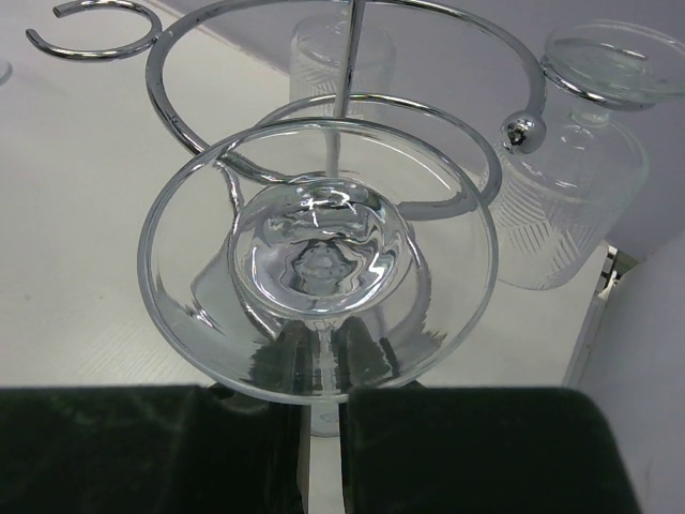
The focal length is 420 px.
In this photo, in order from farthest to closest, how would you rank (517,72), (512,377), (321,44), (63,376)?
(517,72) > (512,377) > (63,376) > (321,44)

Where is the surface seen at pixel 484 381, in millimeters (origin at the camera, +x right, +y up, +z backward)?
(116, -103, -351)

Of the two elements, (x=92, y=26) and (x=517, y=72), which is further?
(x=92, y=26)

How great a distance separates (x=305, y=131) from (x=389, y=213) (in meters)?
0.04

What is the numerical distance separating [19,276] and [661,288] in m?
0.56

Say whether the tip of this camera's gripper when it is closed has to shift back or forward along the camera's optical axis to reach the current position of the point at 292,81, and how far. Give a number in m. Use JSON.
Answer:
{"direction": "forward", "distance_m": 0.124}

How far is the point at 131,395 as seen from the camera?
0.112 feet

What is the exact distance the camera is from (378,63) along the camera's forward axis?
25.3 cm

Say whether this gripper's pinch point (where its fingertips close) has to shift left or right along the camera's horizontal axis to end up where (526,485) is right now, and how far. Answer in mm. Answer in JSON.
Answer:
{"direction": "right", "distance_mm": 19}

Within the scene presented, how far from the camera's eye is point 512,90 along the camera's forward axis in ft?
1.33

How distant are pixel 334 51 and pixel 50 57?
18.09 inches

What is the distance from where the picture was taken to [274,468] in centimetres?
5.5

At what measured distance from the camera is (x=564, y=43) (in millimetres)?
166

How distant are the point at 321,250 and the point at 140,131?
404 mm

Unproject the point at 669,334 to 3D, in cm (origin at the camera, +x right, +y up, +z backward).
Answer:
(25.2, -5.9, -32.3)

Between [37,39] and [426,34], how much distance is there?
18.50 inches

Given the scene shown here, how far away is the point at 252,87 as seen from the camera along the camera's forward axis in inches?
20.64

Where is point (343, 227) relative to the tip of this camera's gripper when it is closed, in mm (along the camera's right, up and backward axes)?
(5, 31, -1)

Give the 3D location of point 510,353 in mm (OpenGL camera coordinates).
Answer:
(144, -83, -367)

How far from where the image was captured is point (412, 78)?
0.46 meters

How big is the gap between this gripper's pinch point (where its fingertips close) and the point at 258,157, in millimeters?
62

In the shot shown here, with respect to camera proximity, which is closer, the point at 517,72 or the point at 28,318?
the point at 28,318

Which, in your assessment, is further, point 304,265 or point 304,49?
point 304,49

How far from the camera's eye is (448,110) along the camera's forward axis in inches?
18.07

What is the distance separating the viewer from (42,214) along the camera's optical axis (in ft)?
1.26

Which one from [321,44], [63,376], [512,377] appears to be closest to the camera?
[321,44]

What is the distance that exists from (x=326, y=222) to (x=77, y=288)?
29.9 cm
